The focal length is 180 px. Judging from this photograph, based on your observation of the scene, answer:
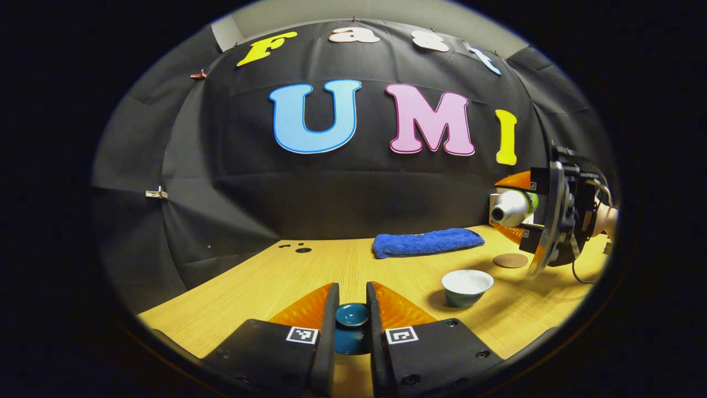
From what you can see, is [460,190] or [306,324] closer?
[306,324]

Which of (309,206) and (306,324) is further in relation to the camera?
(309,206)

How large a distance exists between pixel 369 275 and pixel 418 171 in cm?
44.1

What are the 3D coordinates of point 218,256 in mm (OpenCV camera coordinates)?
(-562, 245, 532)

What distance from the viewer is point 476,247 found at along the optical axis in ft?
1.48

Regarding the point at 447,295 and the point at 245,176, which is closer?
the point at 447,295

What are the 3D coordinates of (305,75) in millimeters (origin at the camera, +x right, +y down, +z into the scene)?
(-189, -535, 476)

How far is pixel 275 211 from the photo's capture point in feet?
2.04

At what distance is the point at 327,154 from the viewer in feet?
1.88

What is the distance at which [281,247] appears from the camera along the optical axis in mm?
603

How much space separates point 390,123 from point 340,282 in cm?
56.4

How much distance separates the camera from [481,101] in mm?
525

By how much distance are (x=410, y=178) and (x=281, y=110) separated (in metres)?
0.54

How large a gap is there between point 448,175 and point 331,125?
475mm

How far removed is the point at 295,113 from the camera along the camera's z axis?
50.9cm

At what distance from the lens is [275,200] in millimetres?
605

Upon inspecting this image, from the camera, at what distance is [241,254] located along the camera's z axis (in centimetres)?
58.9
